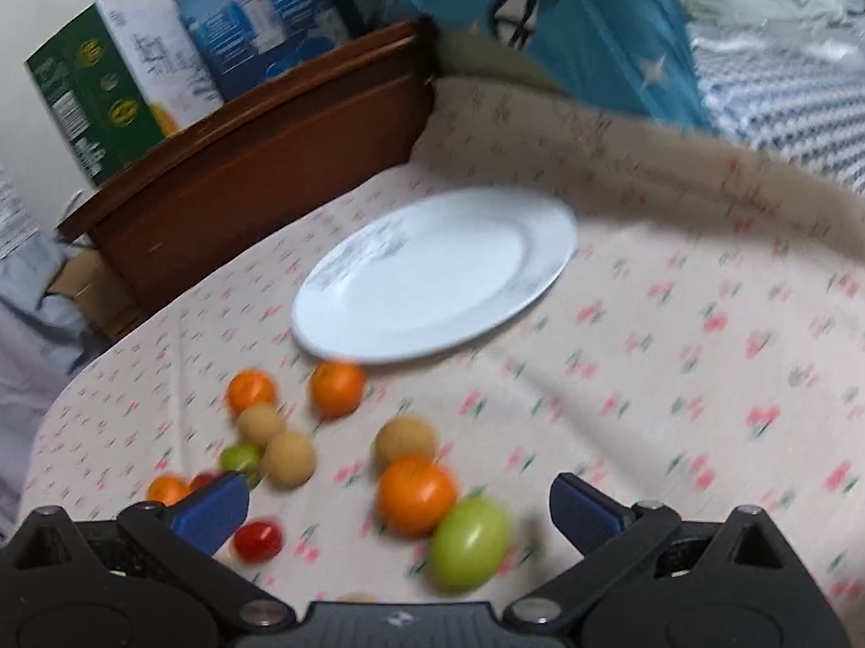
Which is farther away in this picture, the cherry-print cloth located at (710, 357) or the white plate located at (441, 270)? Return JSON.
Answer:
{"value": "white plate"}
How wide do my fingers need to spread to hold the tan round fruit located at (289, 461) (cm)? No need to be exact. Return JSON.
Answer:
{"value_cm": 3}
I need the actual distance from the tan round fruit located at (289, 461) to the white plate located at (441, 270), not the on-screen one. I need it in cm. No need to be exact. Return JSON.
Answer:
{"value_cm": 17}
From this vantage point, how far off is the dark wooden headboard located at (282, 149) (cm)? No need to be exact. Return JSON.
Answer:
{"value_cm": 46}
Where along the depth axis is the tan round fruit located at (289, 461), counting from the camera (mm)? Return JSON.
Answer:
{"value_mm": 218}
